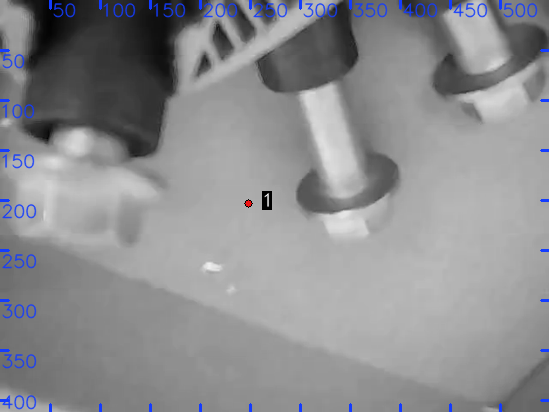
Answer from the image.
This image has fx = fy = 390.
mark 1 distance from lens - 15.0 cm
